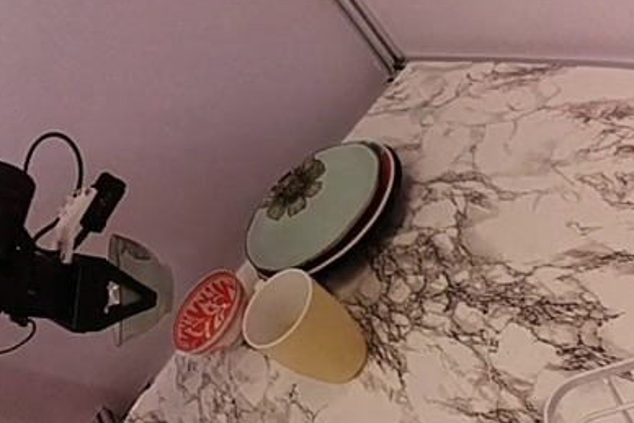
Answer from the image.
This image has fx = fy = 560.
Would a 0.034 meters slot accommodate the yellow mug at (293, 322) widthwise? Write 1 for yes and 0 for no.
0
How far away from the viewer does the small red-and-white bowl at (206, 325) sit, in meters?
0.667
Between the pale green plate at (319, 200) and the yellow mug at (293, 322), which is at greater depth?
pale green plate
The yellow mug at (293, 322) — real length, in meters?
0.120
